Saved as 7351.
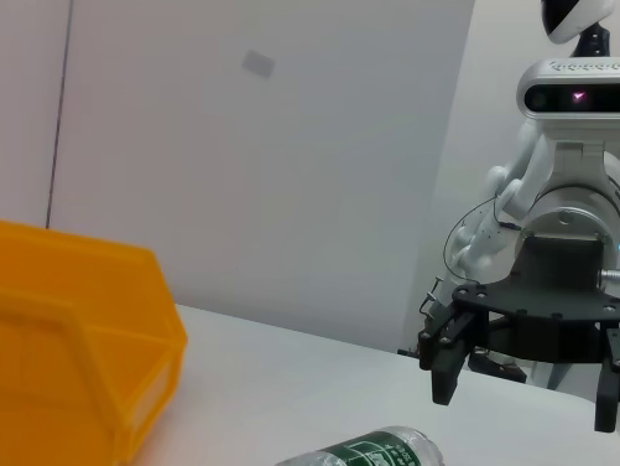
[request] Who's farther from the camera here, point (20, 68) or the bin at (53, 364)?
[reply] point (20, 68)
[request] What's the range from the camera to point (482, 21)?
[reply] 227.8 centimeters
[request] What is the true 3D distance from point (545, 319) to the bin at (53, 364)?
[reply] 26.4 centimeters
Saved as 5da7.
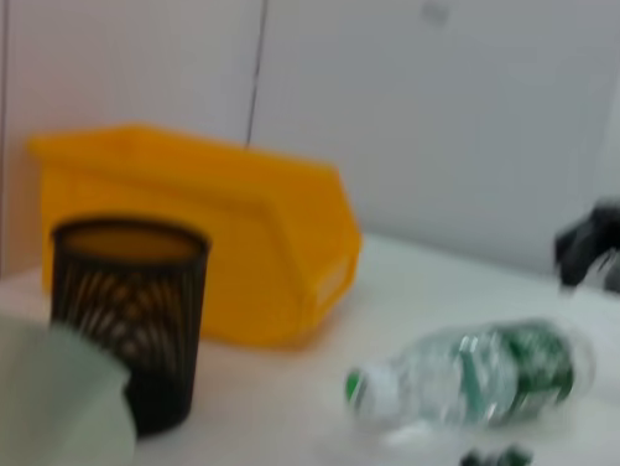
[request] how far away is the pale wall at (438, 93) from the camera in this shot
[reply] 85.4 centimeters
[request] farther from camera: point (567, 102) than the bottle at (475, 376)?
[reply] yep
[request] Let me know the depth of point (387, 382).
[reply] 42.0 centimeters
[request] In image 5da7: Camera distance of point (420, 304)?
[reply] 67.3 centimeters
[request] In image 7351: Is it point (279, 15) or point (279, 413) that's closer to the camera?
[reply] point (279, 413)
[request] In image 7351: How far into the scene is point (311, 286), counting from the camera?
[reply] 82.1 centimeters
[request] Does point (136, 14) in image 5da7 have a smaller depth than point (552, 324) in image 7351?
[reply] nope
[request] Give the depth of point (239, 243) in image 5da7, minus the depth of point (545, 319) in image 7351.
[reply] 10.2 centimeters
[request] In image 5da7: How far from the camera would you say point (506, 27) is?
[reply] 81.9 centimeters
